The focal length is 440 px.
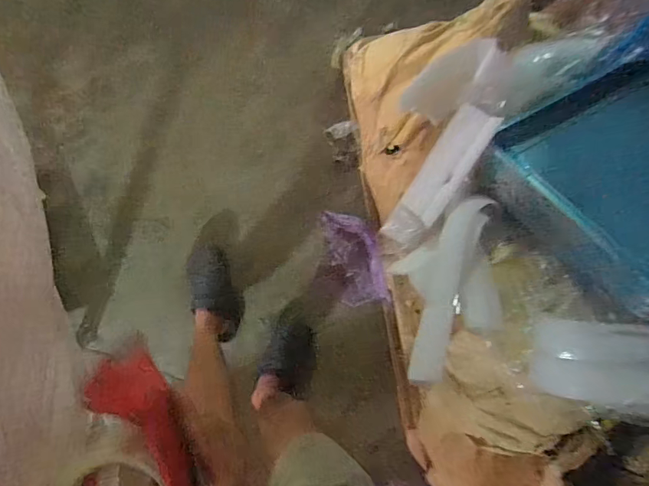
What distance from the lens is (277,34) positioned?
1.157 meters

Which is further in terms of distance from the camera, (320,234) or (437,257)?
(320,234)

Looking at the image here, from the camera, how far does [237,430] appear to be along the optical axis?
46.57 inches

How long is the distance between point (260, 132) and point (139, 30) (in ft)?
1.312

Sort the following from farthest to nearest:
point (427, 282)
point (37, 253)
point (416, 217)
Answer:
point (416, 217) > point (427, 282) > point (37, 253)

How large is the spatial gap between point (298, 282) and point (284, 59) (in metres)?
0.609

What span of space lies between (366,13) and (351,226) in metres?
0.616

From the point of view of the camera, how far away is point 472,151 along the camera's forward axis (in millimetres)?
836

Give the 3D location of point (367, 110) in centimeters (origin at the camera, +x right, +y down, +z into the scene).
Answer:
(9.2, -29.1, 97.8)

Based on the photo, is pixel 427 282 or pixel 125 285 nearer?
pixel 427 282

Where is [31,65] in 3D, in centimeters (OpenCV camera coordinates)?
(-71.9, -43.7, 101.5)

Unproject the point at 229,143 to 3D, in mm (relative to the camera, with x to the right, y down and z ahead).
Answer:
(-266, -277, 1203)

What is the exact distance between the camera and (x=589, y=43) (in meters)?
0.870

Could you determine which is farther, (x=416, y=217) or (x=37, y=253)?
(x=416, y=217)

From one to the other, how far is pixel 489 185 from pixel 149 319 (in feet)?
2.909

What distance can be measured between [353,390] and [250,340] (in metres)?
0.326

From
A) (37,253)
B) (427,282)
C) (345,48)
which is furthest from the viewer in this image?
(345,48)

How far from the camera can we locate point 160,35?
43.21 inches

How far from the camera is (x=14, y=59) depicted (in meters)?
1.000

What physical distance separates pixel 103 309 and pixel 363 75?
88.4 centimetres

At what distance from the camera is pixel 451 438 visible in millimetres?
1077

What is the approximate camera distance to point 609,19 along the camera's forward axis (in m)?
0.909

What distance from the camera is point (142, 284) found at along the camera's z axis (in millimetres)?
1144
